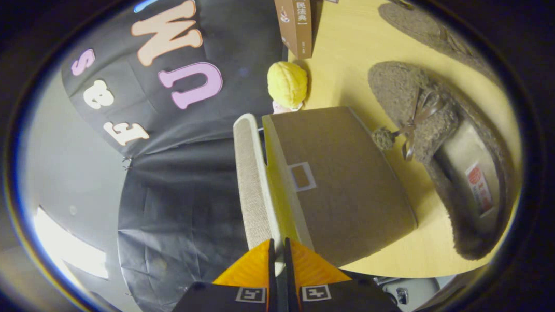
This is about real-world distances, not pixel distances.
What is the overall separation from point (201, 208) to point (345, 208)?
849mm

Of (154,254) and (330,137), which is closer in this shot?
(330,137)

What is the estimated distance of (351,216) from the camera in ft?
0.555

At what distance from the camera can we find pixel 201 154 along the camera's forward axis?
3.391ft

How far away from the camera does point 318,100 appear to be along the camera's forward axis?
44.5 centimetres

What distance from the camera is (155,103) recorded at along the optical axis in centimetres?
74.7

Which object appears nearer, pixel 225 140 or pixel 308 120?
pixel 308 120

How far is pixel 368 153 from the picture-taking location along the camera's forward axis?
0.746ft

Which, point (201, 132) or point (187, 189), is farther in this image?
point (201, 132)

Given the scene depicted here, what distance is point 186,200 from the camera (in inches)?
33.10

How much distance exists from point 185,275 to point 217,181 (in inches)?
25.55

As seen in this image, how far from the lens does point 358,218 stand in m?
0.167

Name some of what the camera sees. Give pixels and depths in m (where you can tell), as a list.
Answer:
- brown upright book box (296,19)
- yellow table (353,43)
- storage box (342,198): 0.183 m

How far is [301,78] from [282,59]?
16.73 inches

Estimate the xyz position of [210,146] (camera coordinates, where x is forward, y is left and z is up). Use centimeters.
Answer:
(106.7, 44.4, 7.7)

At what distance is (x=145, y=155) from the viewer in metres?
1.037

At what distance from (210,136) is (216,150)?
12.2 cm

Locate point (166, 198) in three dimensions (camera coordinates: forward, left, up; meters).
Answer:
(0.837, 0.669, -0.273)
